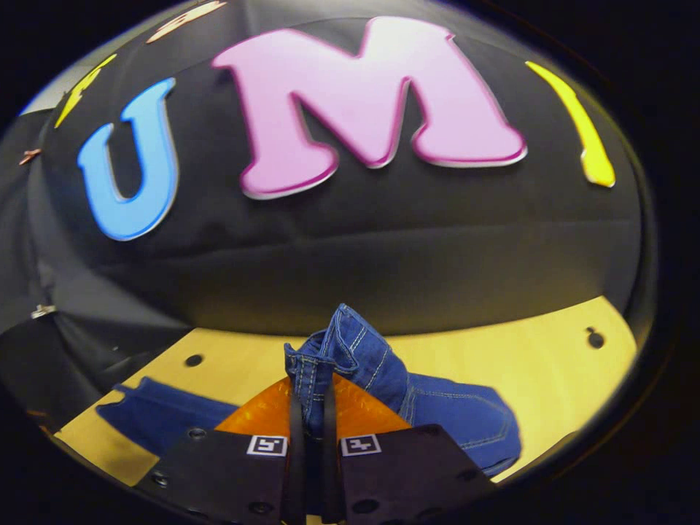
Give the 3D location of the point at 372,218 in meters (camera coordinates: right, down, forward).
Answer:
(0.029, -0.063, 0.290)

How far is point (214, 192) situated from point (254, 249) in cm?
11.5

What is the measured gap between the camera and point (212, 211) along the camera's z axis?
296 millimetres

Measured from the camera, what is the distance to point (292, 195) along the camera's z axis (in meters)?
0.282

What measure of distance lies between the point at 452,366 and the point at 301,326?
275 mm

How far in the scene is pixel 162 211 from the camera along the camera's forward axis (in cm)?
29.5

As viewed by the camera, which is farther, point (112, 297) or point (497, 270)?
point (112, 297)

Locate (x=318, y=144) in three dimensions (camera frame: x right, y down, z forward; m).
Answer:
(-0.032, -0.162, 0.249)

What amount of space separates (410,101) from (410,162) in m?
0.094

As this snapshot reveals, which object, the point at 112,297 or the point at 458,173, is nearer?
the point at 458,173

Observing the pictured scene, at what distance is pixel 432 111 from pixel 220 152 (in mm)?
289

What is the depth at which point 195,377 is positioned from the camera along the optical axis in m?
0.314

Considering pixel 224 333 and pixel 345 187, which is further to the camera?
pixel 224 333

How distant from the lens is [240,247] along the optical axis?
0.326 m

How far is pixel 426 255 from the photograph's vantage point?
30.9 cm

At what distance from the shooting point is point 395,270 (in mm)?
325

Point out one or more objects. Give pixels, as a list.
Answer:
- table (540, 350)

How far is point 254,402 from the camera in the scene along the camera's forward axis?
0.265ft
